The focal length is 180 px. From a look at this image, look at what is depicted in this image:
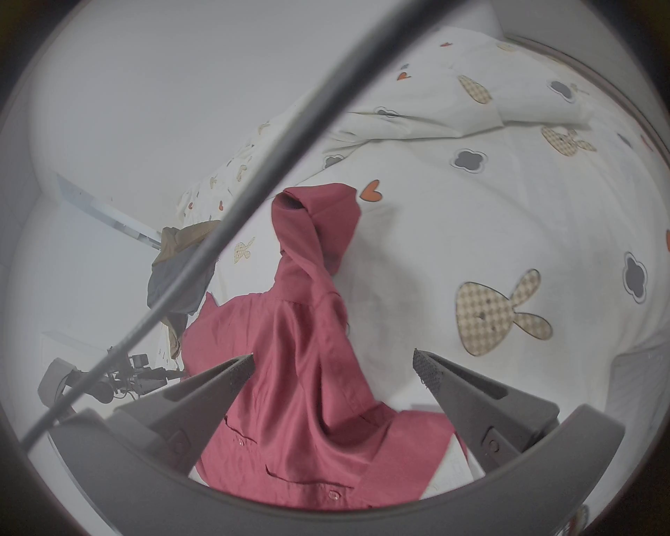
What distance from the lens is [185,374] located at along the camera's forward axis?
0.36 metres

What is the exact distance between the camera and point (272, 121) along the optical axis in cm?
61.3

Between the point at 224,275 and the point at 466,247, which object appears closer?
the point at 466,247

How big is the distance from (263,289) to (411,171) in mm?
294

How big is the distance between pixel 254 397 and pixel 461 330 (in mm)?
246

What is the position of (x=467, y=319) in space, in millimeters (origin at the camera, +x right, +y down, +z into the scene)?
(110, 43, 126)

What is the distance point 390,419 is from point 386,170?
0.965 feet

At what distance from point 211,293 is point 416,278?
1.618 ft

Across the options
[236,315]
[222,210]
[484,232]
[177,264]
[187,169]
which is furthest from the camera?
[187,169]

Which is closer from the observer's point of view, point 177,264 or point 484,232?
point 484,232

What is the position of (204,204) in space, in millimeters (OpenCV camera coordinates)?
(-637, -312, 742)

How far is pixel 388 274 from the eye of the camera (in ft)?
0.60

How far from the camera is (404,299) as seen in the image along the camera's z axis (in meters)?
0.17

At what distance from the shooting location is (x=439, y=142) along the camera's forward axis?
20.3cm

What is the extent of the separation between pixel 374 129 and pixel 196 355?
58.4 centimetres

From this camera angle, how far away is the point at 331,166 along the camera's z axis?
12.87 inches

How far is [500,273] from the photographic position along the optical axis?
121 mm

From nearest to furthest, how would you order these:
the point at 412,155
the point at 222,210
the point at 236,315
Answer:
the point at 412,155
the point at 236,315
the point at 222,210

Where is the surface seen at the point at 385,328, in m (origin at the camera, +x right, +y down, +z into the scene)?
(0.049, 0.058, 0.165)

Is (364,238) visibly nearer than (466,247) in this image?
No

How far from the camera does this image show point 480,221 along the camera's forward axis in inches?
5.67

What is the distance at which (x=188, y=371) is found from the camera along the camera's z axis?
1.140 ft

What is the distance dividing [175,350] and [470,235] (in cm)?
80.8
